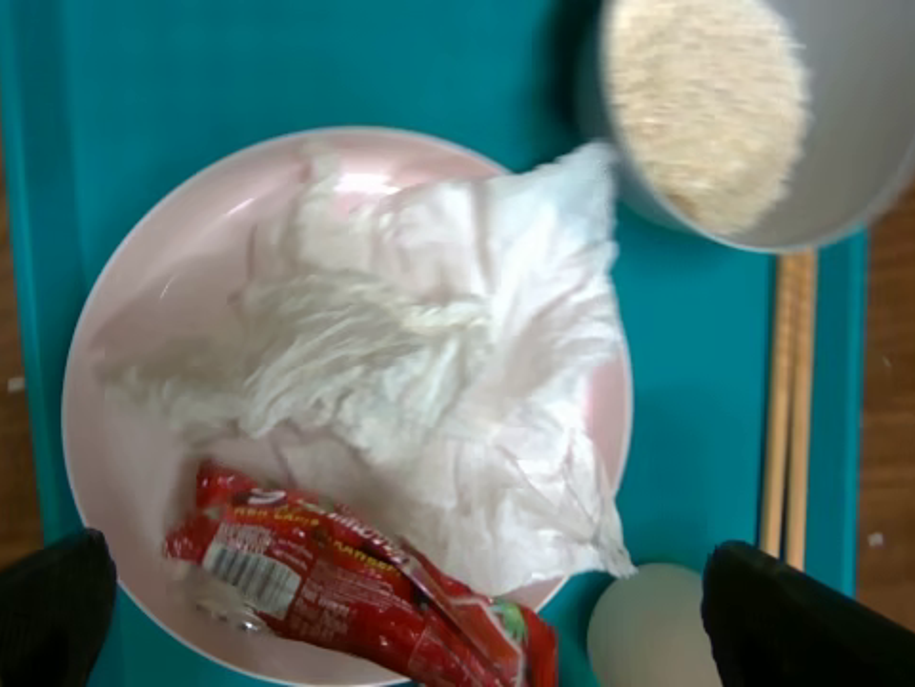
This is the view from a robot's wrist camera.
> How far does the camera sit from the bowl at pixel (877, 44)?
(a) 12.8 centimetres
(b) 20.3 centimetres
(b) 20.3 centimetres
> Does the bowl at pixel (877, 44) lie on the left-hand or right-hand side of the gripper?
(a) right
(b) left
(a) right
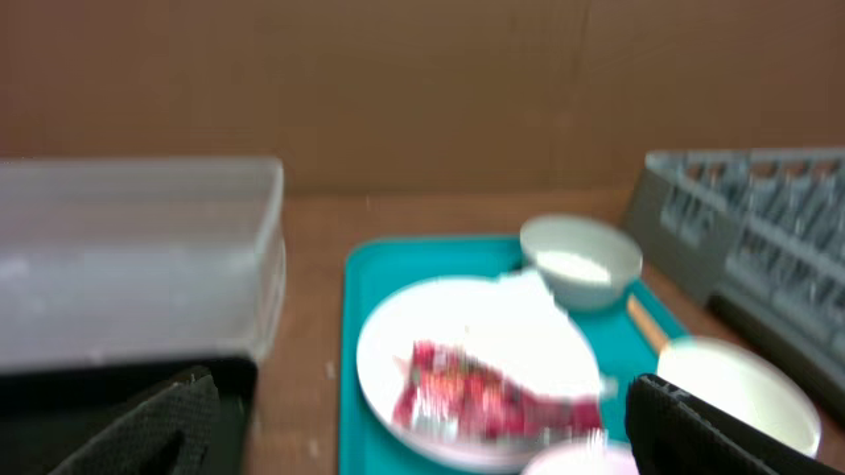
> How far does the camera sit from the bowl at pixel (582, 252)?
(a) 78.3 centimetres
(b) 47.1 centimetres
(b) 47.1 centimetres
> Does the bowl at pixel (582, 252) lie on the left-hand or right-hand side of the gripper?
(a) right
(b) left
(a) right
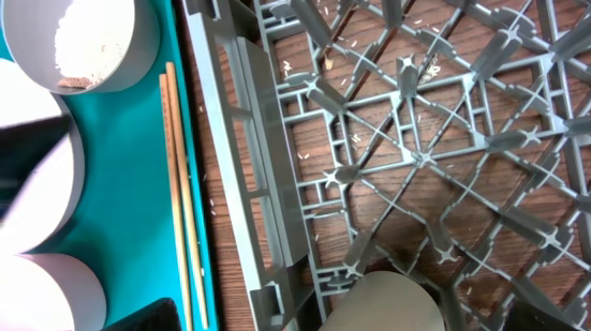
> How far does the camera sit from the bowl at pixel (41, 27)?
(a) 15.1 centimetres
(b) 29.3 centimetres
(b) 29.3 centimetres
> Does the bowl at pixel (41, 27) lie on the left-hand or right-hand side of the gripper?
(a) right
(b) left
(b) left
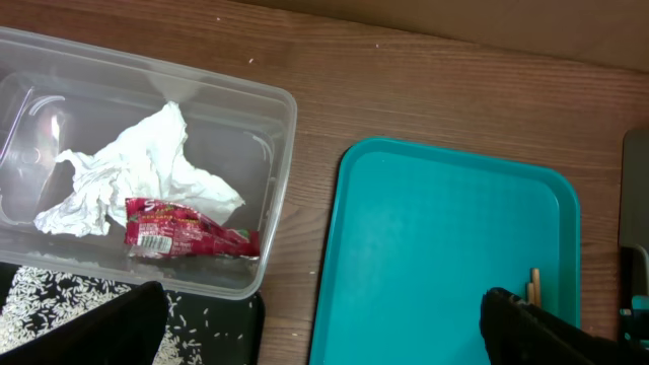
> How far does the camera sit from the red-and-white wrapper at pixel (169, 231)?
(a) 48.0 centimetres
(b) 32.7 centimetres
(b) 32.7 centimetres
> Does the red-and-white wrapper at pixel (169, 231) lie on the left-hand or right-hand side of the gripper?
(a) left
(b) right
(a) left
